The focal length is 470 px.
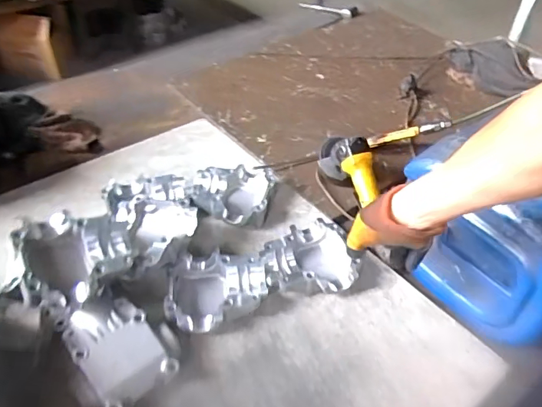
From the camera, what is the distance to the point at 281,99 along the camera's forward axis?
1.15m

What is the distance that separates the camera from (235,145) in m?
1.01

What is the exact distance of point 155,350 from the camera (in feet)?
1.98

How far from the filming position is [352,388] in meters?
0.62

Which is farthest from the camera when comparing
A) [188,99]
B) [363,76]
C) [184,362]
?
[363,76]

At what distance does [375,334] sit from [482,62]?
2.917 ft

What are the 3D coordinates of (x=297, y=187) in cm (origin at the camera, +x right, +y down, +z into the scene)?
(5.2, -3.1, 91.3)

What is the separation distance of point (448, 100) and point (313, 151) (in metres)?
0.42

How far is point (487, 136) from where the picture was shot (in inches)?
15.69

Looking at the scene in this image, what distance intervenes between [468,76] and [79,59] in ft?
5.13

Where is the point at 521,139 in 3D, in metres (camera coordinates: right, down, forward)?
(0.198, -0.051, 0.363)

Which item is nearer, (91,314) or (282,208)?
(91,314)

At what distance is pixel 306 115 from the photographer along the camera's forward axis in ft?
3.57

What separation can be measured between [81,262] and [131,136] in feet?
1.50

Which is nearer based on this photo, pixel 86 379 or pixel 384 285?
pixel 86 379

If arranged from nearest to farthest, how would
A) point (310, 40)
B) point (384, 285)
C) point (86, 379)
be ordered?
point (86, 379) → point (384, 285) → point (310, 40)

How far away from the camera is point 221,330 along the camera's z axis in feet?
2.23

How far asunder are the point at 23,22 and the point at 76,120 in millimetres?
1055

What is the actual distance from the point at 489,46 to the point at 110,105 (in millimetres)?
995

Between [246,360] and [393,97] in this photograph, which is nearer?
[246,360]

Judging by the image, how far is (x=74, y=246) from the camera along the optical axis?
67.3 cm

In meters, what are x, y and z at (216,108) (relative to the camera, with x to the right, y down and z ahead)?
(-0.127, -0.222, 1.096)

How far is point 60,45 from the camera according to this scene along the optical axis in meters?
1.91
